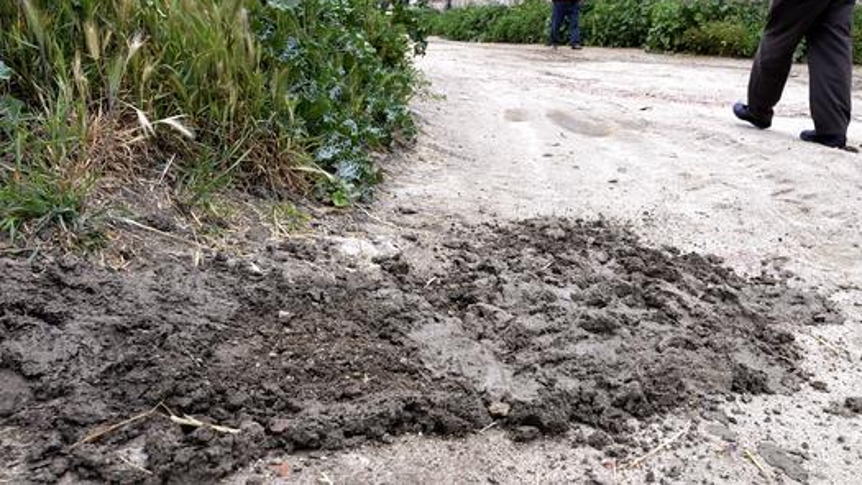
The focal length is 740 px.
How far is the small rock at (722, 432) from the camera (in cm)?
143.2
